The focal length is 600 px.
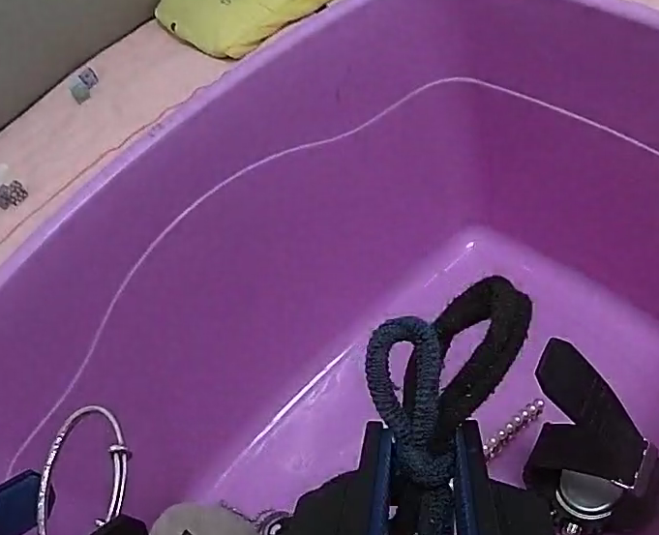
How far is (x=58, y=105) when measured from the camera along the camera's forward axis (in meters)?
0.762

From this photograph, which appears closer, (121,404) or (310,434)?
(121,404)

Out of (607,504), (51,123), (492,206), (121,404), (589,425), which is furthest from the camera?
(51,123)

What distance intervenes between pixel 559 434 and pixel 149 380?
20.1 cm

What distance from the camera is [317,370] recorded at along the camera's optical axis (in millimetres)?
363

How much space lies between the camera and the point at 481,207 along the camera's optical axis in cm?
37.5

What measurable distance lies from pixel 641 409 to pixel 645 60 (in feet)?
0.614

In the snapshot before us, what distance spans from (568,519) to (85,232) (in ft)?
0.844

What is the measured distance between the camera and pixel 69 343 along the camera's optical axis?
0.822ft

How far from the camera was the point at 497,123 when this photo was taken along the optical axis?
1.037 feet

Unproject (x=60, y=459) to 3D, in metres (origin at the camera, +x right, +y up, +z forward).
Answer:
(-0.135, -0.090, 0.262)

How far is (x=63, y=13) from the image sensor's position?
2.473 feet

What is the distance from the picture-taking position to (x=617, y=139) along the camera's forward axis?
25.6 cm

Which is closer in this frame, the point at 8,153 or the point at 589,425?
the point at 589,425

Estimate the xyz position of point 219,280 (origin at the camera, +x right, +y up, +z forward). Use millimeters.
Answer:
(-55, -6, 293)

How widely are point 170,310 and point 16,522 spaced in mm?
136

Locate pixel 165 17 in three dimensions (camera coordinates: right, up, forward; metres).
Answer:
(-0.241, 0.353, 0.774)

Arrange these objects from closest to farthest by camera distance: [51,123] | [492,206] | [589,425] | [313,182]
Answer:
[589,425]
[313,182]
[492,206]
[51,123]

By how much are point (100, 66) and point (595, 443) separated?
81.4 cm

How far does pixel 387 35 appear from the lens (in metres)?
0.286

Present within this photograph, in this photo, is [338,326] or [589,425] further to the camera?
[338,326]

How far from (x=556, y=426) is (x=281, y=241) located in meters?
0.165

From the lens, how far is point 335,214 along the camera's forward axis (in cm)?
32.3
